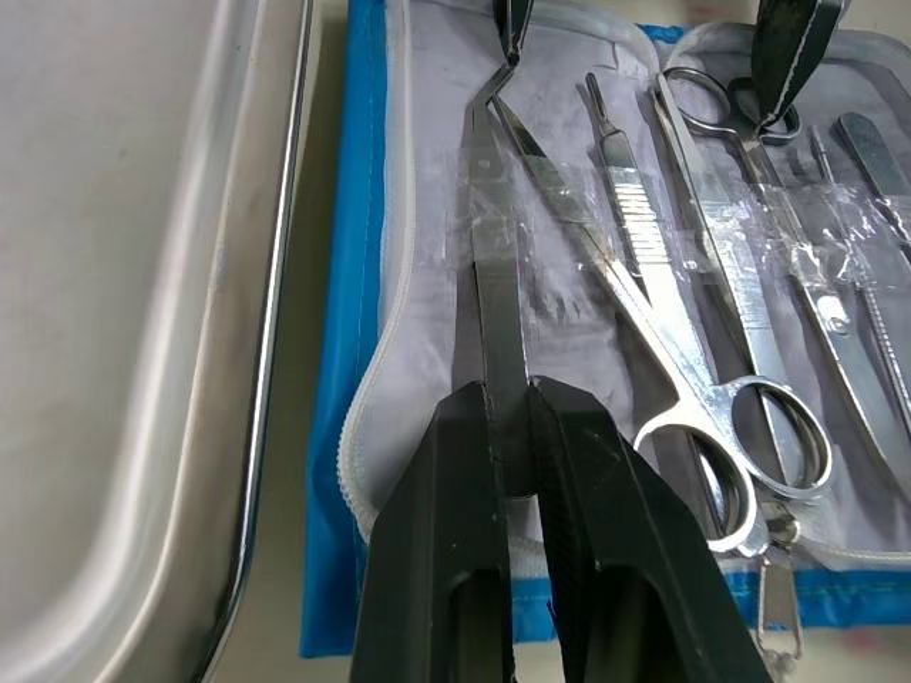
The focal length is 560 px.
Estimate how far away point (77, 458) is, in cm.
10.9
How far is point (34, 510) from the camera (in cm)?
10.5
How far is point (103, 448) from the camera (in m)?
0.110
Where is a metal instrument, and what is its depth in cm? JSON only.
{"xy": [703, 411], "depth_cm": 11.6}
